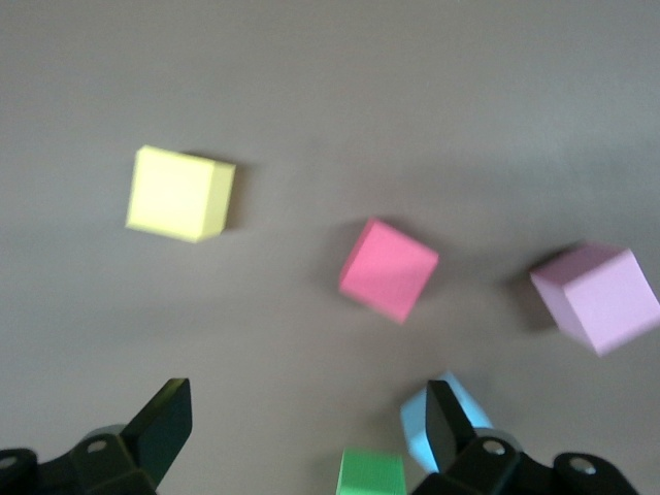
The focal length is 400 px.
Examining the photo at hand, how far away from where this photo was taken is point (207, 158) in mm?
368

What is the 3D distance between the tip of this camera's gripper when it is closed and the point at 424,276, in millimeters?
179

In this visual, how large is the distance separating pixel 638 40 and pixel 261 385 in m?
0.461

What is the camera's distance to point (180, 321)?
39.4 cm

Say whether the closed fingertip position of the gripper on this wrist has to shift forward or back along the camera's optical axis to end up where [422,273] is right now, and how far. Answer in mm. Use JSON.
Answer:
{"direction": "forward", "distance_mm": 153}

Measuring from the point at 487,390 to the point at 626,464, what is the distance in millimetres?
162

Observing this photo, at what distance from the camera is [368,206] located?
1.210 feet

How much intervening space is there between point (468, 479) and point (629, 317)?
30.7cm

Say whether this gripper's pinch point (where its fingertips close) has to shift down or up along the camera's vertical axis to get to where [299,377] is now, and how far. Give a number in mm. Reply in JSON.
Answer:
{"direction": "down", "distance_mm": 63}

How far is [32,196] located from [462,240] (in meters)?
0.411

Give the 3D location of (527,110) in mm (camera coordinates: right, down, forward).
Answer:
(171, -124, 350)

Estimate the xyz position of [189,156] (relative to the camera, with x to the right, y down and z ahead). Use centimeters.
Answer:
(-13.3, -8.8, 36.8)

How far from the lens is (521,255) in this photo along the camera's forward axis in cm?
37.0

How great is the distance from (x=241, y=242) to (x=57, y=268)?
0.188m

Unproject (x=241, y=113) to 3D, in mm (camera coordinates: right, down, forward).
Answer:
(-83, -125, 360)

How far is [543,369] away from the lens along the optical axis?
1.267ft

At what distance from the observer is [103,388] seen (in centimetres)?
40.9

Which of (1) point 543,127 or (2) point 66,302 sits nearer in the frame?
(1) point 543,127

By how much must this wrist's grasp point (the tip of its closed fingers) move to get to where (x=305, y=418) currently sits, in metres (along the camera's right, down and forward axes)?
(-0.018, 0.107, 0.241)

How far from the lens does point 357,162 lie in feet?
1.191

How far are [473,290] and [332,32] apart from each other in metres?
0.266

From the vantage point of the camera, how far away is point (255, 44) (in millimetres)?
351

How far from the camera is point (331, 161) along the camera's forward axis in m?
0.364

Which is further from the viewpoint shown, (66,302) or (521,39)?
(66,302)
